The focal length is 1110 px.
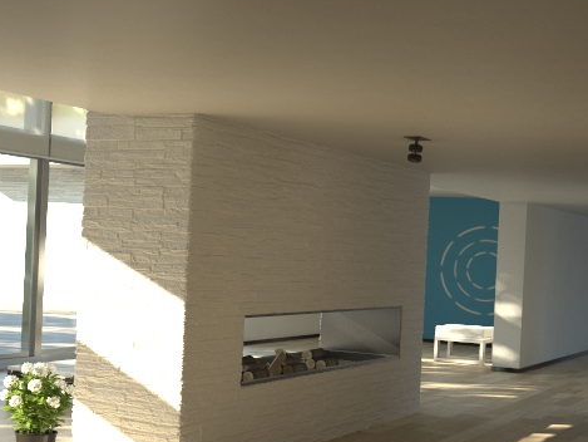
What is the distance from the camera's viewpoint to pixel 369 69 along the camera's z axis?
4219mm

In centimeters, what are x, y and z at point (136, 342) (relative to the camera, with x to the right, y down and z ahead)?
(-84, 65, 589)

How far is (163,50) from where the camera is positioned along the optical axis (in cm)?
400

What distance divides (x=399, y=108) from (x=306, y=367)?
2.90m

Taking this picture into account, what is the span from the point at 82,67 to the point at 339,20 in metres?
1.46

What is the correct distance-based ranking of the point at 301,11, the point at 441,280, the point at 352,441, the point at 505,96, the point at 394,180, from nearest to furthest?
the point at 301,11
the point at 505,96
the point at 352,441
the point at 394,180
the point at 441,280

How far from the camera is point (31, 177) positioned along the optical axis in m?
10.9

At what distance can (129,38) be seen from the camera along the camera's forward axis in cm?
378

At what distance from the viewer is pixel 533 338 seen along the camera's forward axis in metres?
13.3

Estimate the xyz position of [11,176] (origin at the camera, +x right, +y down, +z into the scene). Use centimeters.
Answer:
(-271, -43, 1062)

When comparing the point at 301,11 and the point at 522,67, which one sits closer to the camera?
the point at 301,11

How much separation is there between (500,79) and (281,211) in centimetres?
259

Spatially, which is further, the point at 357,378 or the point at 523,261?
the point at 523,261

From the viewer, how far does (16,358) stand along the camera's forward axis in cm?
1068

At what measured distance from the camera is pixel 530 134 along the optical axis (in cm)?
612

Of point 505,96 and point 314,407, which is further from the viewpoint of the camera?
point 314,407

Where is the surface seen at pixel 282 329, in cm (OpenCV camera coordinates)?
(-16, 154, 1569)

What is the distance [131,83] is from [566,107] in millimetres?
1926

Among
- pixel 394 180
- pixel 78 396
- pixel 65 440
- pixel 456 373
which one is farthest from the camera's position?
pixel 456 373

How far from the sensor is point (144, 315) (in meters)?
5.87

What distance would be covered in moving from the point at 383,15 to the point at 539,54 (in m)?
0.76

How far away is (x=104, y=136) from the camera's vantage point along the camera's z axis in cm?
602

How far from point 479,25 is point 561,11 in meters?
0.29
